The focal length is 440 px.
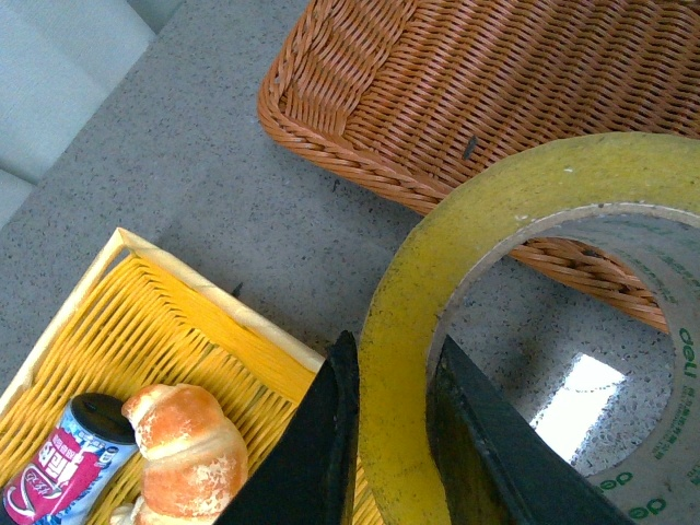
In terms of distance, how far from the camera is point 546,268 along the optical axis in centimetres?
19.2

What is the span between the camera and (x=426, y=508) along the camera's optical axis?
0.285 feet

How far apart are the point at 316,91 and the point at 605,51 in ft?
0.59

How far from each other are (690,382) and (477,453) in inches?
3.88

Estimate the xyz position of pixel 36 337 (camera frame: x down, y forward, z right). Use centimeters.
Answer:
(5.0, 31.8, -23.0)

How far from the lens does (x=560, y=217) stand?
0.290ft

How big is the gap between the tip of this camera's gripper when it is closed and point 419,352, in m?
0.01

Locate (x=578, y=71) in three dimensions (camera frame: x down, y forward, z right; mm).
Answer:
(-123, 269, 142)

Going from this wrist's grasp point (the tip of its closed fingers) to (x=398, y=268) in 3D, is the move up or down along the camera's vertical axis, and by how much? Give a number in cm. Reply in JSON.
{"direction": "up", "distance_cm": 1.9}

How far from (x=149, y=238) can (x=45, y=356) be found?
0.10 m

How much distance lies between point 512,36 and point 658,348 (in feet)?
0.69

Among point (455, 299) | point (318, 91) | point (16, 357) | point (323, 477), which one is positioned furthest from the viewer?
point (16, 357)

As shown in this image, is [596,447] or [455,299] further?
[596,447]

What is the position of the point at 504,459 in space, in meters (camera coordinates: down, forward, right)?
(0.028, 0.064, 0.023)

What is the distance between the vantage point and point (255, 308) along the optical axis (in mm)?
285

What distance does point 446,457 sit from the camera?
0.277 feet

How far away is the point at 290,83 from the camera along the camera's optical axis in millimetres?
254

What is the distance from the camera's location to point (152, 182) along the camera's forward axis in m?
0.33

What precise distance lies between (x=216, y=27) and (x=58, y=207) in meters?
0.19

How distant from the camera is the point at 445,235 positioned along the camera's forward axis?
0.09 meters

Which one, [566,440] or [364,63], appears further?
[364,63]

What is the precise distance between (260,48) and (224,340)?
23.3 cm

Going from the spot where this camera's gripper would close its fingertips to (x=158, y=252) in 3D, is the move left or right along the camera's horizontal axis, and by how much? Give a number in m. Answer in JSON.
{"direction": "left", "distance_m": 0.115}

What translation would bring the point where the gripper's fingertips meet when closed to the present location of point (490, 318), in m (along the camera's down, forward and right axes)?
(0.010, 0.150, 0.071)

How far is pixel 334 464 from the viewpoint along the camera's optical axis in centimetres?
6.4

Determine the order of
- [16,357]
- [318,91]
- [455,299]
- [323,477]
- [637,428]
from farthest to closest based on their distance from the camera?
[16,357], [318,91], [637,428], [455,299], [323,477]

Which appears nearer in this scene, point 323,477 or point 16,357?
point 323,477
